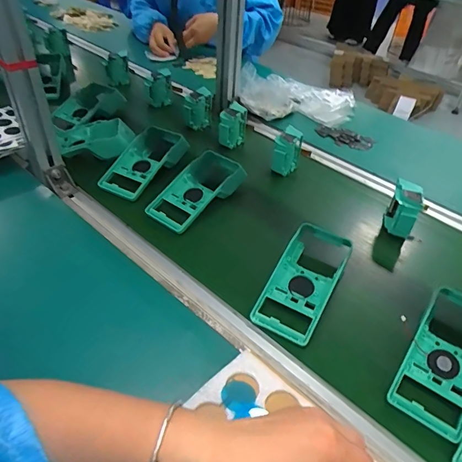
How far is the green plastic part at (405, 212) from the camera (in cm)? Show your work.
Endpoints: (414, 183), (393, 236)
Physical span ≈ 9.3 cm
Apparent span = √((414 - 393)² + (236 - 183)²) = 57 px
Focal length ≈ 400 px
Depth = focal length · physical span / apparent span = 400 · 9.3 / 57 = 65.3 cm
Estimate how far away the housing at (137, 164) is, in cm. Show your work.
Endpoints: (112, 194), (174, 132)
Physical span ≈ 16.3 cm
Apparent span = √((174 - 112)² + (194 - 132)²) = 88 px
Depth = focal length · physical span / apparent span = 400 · 16.3 / 88 = 74.1 cm
